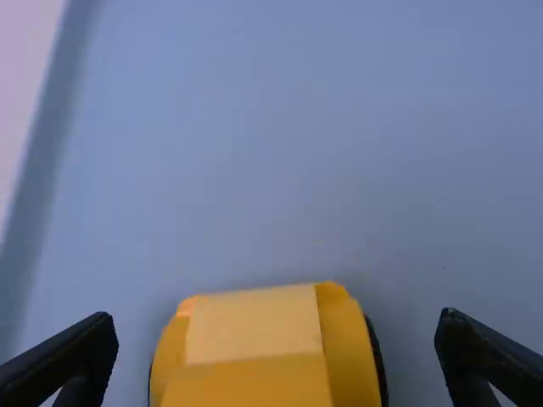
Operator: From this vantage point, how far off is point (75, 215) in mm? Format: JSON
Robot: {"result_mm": 135}
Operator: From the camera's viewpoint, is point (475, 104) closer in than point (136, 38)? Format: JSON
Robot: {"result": true}
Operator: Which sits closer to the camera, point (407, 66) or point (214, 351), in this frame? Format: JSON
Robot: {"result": "point (214, 351)"}
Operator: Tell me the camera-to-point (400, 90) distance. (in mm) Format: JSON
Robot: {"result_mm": 131}
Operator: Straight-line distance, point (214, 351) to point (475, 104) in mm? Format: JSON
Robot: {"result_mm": 126}
